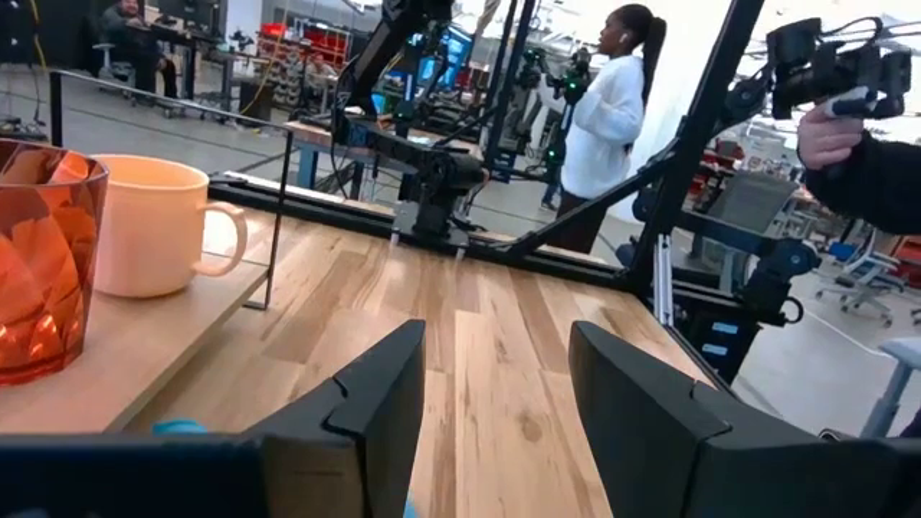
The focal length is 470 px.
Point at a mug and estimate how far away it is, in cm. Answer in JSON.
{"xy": [151, 223], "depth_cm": 31.8}
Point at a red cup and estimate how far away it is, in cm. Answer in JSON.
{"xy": [36, 266], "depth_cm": 22.8}
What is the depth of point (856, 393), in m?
2.834
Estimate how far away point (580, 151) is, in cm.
223.5
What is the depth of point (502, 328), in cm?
55.9
